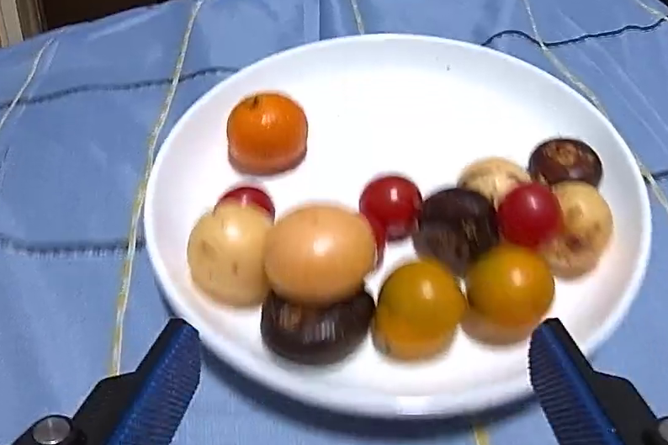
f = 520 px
### Suppose a gust pushed the small orange near column 266, row 128 leftward in the camera's view. Would that bring it nearer to the red tomato near column 392, row 199 side to side?
1) no
2) yes
1) no

### Reading this image like a line of Arabic text, which would you reach first, the red tomato near column 392, row 199 or the small orange near column 266, row 128?
1) the red tomato
2) the small orange
1) the red tomato

